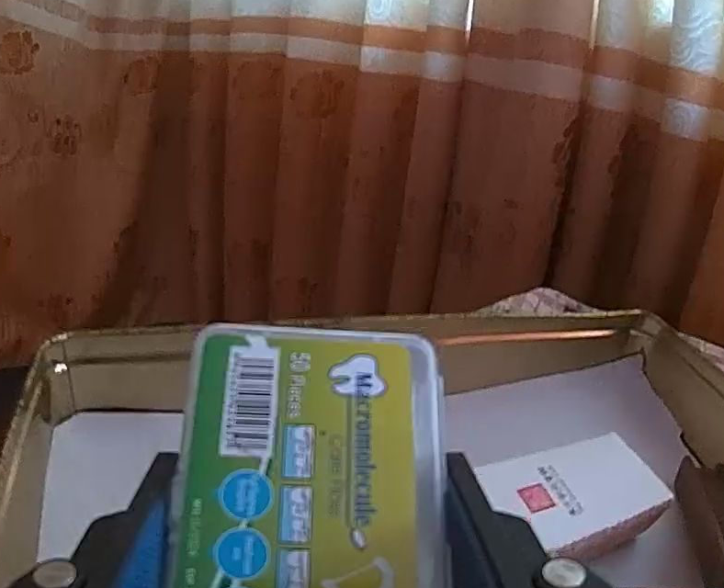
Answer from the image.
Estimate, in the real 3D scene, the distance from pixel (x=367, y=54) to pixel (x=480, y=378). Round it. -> Approximately 57 cm
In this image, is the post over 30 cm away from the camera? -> I'd need a view that shows the post, and this one doesn't.
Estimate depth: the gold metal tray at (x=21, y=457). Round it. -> Approximately 14 cm
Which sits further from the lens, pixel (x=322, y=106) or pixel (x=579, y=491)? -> Pixel (x=322, y=106)
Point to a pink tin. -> I can't answer that: there isn't a pink tin in the photo.
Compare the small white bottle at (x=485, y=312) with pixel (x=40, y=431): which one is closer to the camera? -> I don't see the small white bottle anywhere in the frame.
